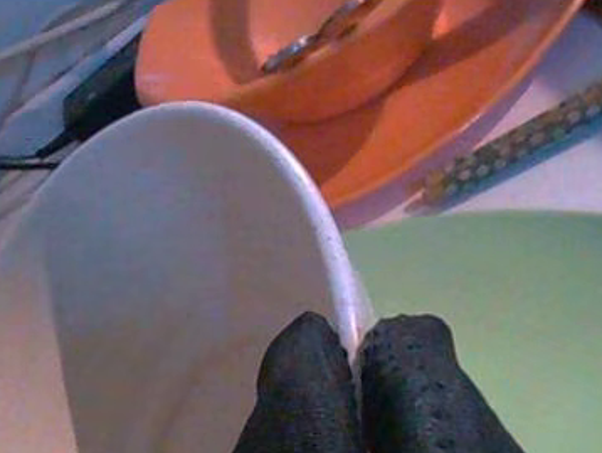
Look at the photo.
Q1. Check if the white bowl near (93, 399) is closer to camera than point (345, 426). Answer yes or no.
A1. no

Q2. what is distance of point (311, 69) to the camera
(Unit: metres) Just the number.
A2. 0.257

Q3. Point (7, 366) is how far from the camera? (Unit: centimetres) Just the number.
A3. 17.9

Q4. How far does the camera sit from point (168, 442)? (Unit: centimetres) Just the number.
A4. 18.1

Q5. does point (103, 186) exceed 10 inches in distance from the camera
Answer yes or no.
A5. no

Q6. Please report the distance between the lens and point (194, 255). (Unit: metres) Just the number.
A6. 0.171

